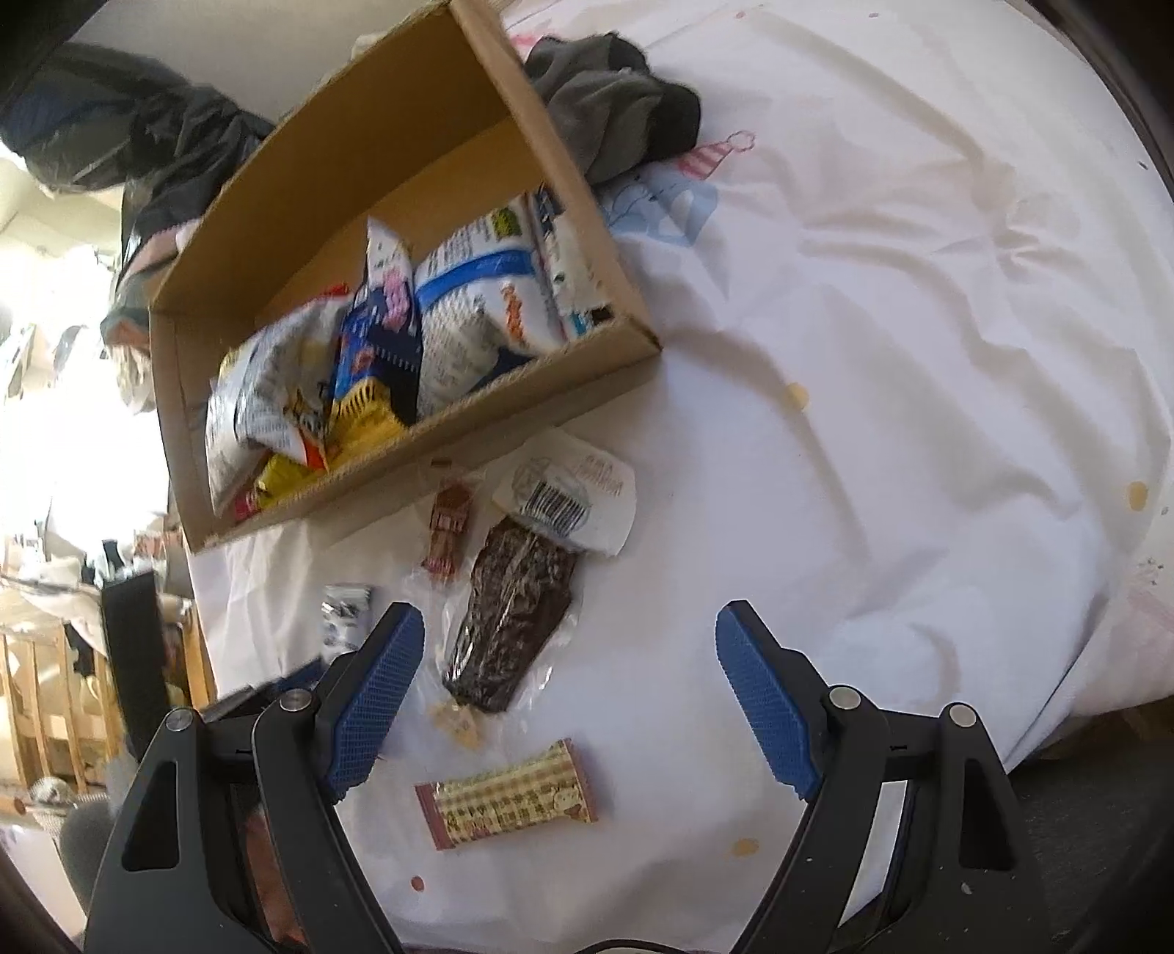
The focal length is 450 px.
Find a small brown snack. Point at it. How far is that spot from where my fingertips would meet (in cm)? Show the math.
Where the fingertips would meet: pixel (572, 613), depth ≈ 12.9 cm
Small brown snack: pixel (448, 533), depth ≈ 21.9 cm
Ahead = object depth − fingertip depth = 21.9 − 12.9 = 9.0 cm
Right of the fingertips ≈ -6.1 cm
Down from the fingertips ≈ -1.5 cm
Straight-line distance = √(ahead² + right² + down²) = √(9.0² + (-6.1)² + (-1.5)²) = 11.0 cm
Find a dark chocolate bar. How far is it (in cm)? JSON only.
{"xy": [514, 610], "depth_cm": 18.8}
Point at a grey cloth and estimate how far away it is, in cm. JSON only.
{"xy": [617, 125], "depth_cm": 19.4}
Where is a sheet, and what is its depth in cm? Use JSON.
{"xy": [918, 368], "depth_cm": 13.3}
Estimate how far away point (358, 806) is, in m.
0.208
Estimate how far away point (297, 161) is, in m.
0.163
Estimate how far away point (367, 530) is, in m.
0.249
